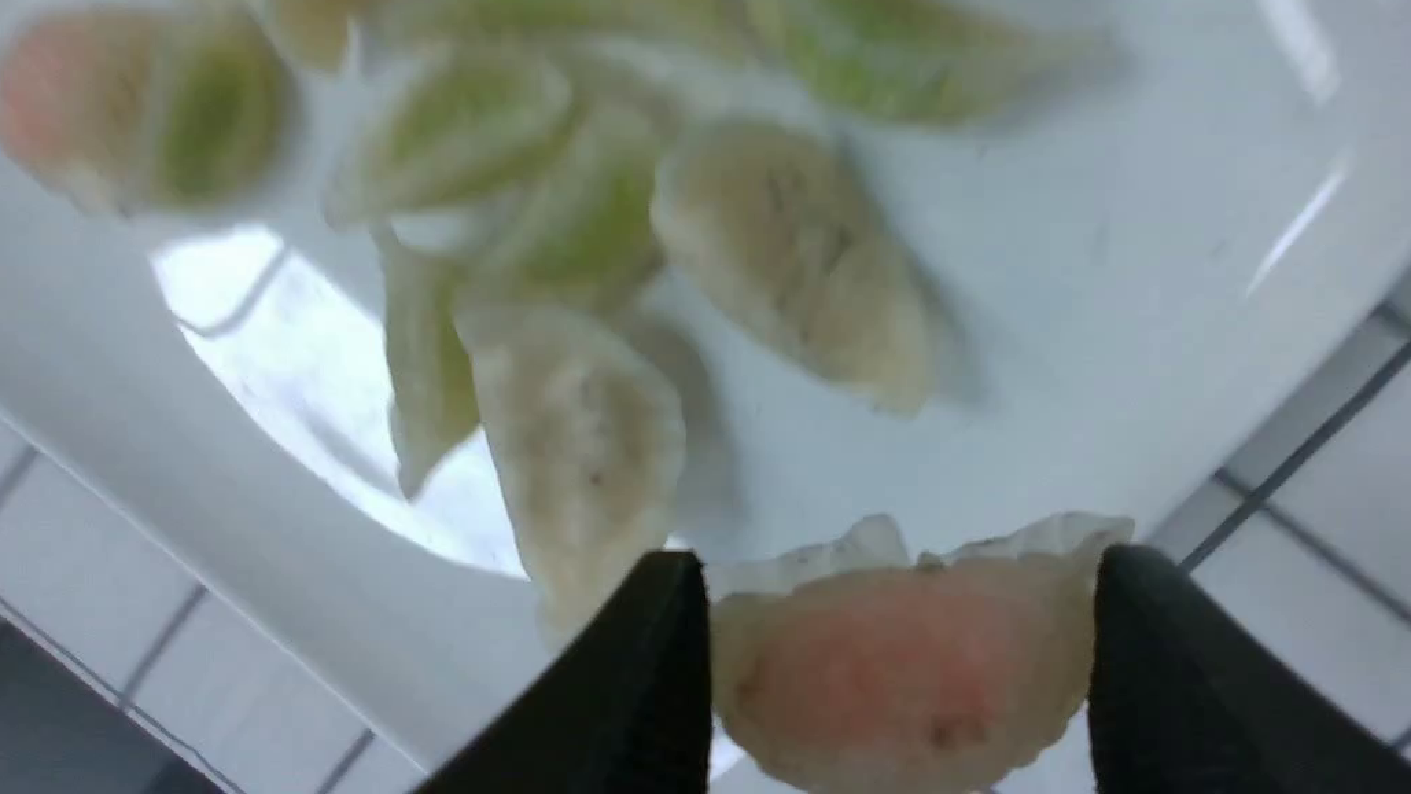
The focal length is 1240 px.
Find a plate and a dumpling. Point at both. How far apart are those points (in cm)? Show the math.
Plate: pixel (1163, 232), depth ~ 20.8 cm
Dumpling: pixel (772, 232), depth ~ 20.7 cm
Offset in the image plane ~ 6.5 cm
Depth offset = 20.8 - 20.7 = 0.1 cm
Total distance = sqrt(offset in the image plane**2 + depth offset**2) = sqrt(6.5**2 + 0.1**2) = 6.5 cm
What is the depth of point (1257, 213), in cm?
20.2
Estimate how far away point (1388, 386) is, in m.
0.22
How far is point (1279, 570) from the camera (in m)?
0.23
